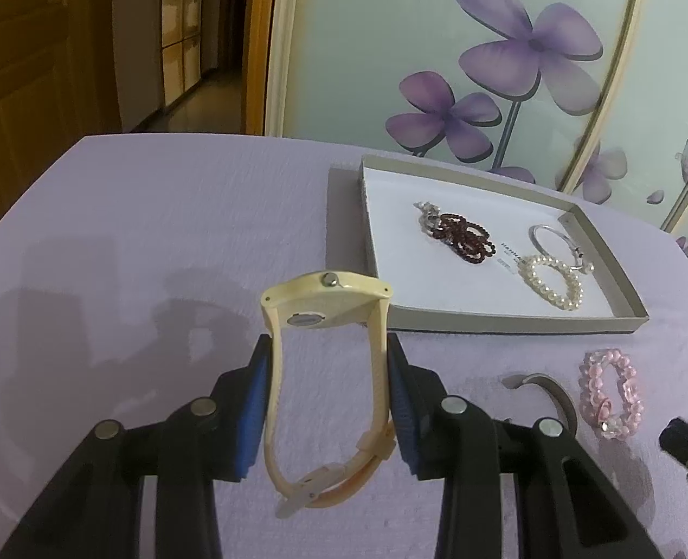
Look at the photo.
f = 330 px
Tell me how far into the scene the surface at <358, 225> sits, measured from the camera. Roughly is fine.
0.28 m
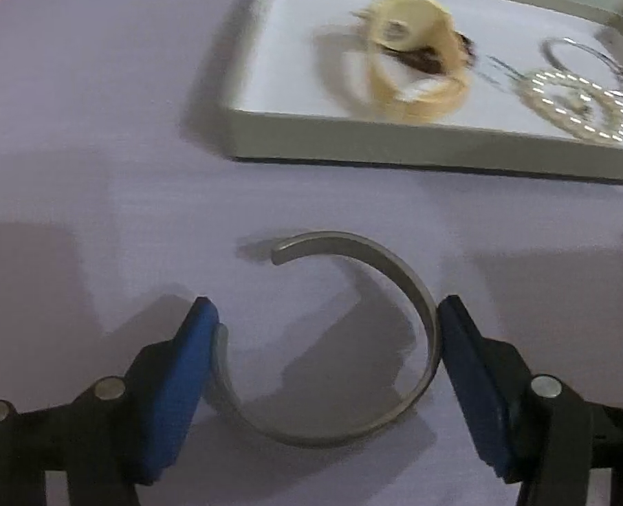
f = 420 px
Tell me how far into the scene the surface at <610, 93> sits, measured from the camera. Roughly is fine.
0.21 m
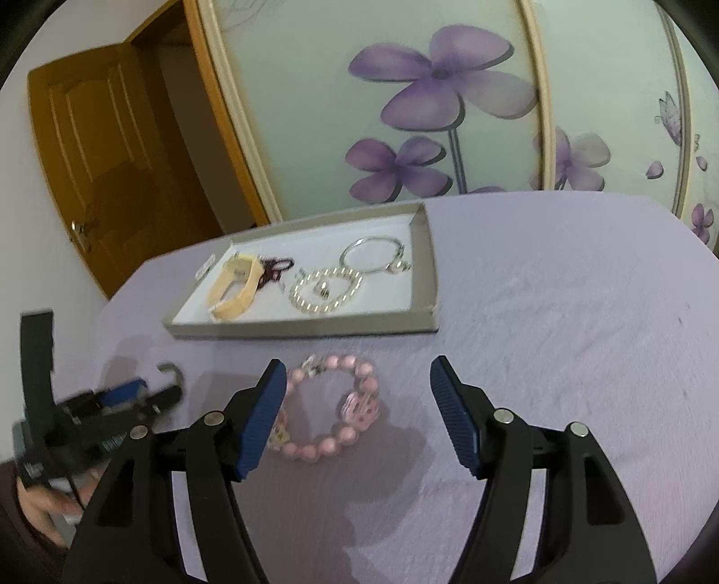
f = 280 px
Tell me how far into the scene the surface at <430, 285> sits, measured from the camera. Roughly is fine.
0.23 m
